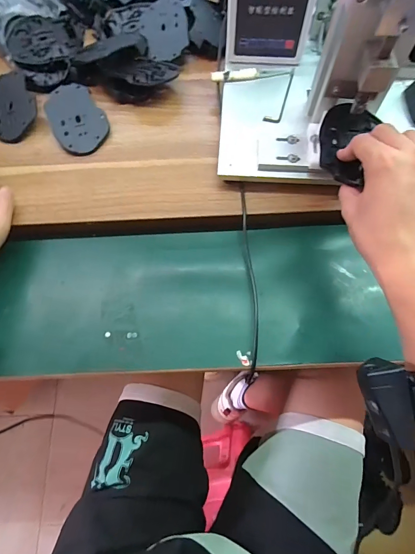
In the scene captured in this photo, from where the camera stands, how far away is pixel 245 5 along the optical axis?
1.330 feet

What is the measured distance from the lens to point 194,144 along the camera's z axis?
448mm

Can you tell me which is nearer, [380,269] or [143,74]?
[380,269]

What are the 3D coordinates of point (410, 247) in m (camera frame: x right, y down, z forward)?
(0.162, -0.024, 0.254)

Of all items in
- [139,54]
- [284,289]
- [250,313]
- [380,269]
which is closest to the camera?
[380,269]

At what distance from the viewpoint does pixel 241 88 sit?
0.449 m

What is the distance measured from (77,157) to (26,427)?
3.016ft

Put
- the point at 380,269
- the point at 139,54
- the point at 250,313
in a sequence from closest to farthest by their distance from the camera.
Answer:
the point at 380,269 < the point at 250,313 < the point at 139,54

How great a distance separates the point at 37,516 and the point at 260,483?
853 mm

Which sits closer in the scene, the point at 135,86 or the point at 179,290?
the point at 179,290

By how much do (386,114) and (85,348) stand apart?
49.7cm

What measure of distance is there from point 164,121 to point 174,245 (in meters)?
0.199

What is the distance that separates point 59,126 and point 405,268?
0.455 meters

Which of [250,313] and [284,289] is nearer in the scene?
[250,313]

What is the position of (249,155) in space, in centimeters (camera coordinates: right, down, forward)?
(5.3, -15.1, 39.8)

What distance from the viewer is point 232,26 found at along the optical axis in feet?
1.402

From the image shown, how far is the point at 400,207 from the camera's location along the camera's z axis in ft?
0.848

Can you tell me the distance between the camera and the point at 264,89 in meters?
0.447

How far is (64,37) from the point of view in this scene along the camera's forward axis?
1.576 feet

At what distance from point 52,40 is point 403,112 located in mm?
519

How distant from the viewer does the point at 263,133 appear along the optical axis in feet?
1.345

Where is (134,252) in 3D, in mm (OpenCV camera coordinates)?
(-93, -31, 405)

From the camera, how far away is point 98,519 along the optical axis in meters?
0.395
